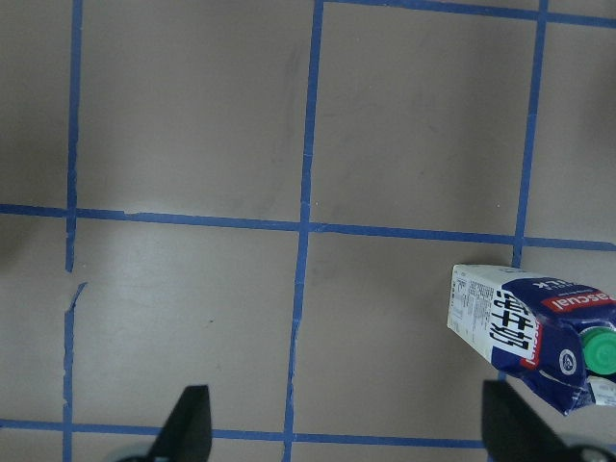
1. Which one is more in the foreground, the spot at pixel x=527, y=444 or the spot at pixel x=521, y=211? Tell me briefly.
The spot at pixel x=527, y=444 is nearer.
2. How much distance separates the camera from the spot at pixel x=237, y=210? I need it in metres. Tell me briefly.
It's about 0.478 m away.
3. Need to know how much deeper the spot at pixel x=30, y=386 is than the spot at pixel x=600, y=367. I need it in metres. Tell me briefly.
That's about 0.180 m.
4. Calculate the distance from the spot at pixel x=527, y=444 to the spot at pixel x=487, y=355. I need it in metres. Tell me briefly.
I get 0.311 m.
5. Which sits closer to the camera, the spot at pixel x=487, y=355 or the spot at pixel x=423, y=89, in this frame? Tell me briefly.
The spot at pixel x=487, y=355 is closer.
6. For the log: distance between the spot at pixel x=521, y=211 and the spot at pixel x=30, y=386? I need it in metres. Tell me briefly.
About 0.571 m apart.
